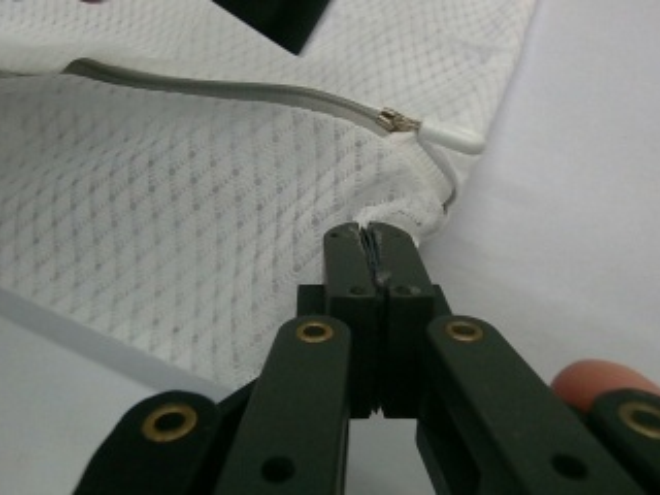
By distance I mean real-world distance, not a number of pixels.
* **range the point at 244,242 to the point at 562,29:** 18.4 centimetres.
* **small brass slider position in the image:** 397,122
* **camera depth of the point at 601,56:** 19.4 centimetres.
